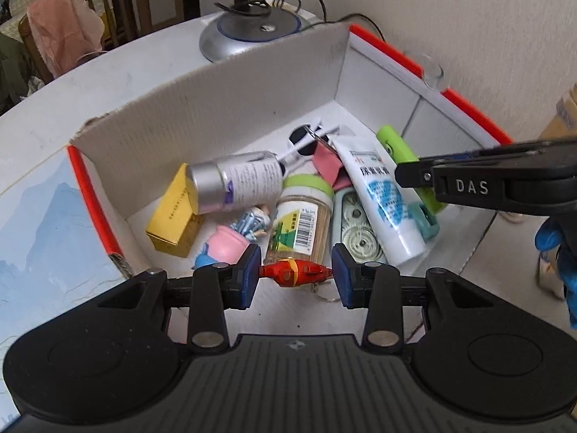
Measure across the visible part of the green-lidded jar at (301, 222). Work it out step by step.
Physical size ~ 4.2 cm
Endpoints: (274, 216), (328, 228)
Apparent size = sqrt((328 - 274)**2 + (228 - 216)**2) = 55 px
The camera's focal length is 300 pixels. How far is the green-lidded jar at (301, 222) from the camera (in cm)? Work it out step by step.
Distance = focal length * physical size / apparent size = 300 * 4.2 / 55 = 22.9 cm
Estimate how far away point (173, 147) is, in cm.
23.7
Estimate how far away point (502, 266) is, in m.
0.259
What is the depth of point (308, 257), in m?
0.204
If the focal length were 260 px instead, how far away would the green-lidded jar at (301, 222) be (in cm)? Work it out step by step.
Distance = focal length * physical size / apparent size = 260 * 4.2 / 55 = 19.9 cm
